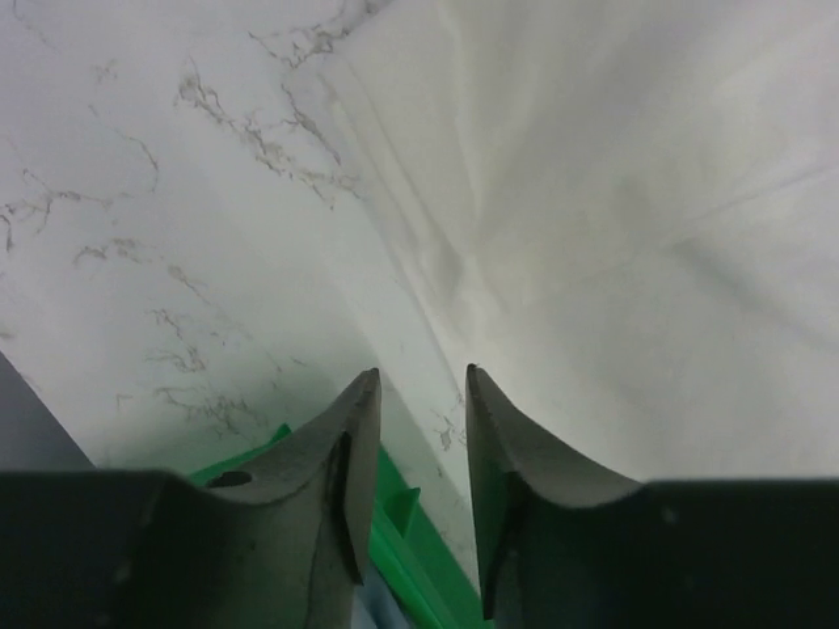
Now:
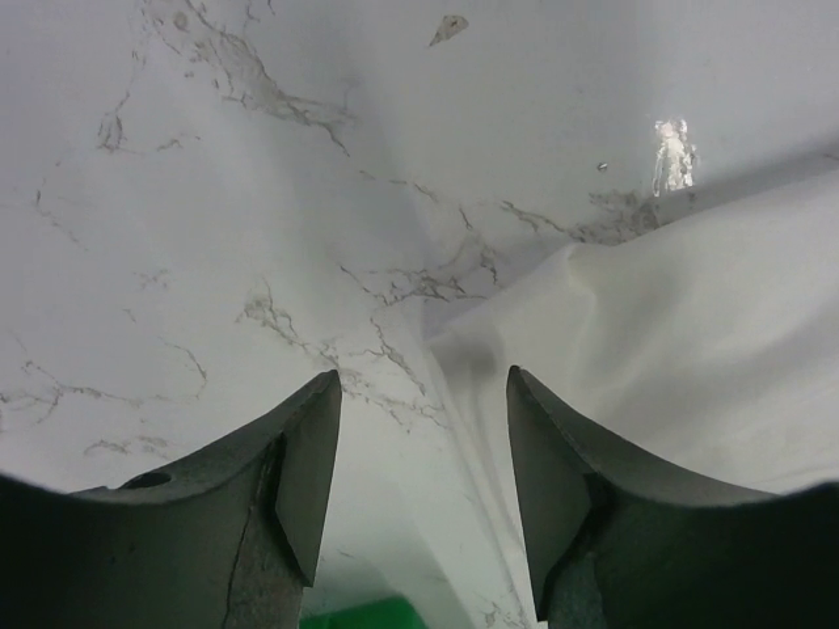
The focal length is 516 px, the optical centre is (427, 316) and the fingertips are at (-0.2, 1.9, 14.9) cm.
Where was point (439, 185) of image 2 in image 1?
out of view
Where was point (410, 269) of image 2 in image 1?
[307, 25]
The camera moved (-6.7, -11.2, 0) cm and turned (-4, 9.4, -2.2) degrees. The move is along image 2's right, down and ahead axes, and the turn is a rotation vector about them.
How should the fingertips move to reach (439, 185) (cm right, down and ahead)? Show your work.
Same point in image 1: out of view, so can't triangulate
Depth ≈ 16.6 cm
Right of the camera = (x − centre x) × depth ÷ focal length = (439 − 427) × 16.6 ÷ 516 = 0.4 cm
Down from the camera = (y − centre y) × depth ÷ focal length = (185 − 316) × 16.6 ÷ 516 = -4.2 cm
From the fingertips = (right, down, depth) − fingertips = (0.4, -4.2, 16.6) − (-0.2, 1.9, 14.9) = (0.6, -6.1, 1.7) cm
Between the fingers? no
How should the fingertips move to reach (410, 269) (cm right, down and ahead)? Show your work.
Same point in image 1: (307, 25)
Lens distortion: small
Without the rotation = (307, 25) rotated by (4, -9.4, 2.2) degrees = (219, -49)
Shift in y = -49 − 269 = -318 px
Pixels from centre = -49 − 316 = -365 px
Depth = (focal length × move down − pixels from centre × move ahead) ÷ shift = (516 × (-11.2) − (-365) × 0) ÷ (-318) = (-5779.2 − 0) ÷ (-318) = -5779.2 ÷ (-318) = 18.2 cm
Right of the camera = (x − centre x) × depth ÷ focal length = (410 − 427) × 18.2 ÷ 516 = -0.6 cm
Down from the camera = (y − centre y) × depth ÷ focal length = (269 − 316) × 18.2 ÷ 516 = -1.7 cm
From the fingertips = (right, down, depth) − fingertips = (-0.6, -1.7, 18.2) − (-0.2, 1.9, 14.9) = (-0.4, -3.6, 3.3) cm
Between the fingers? no
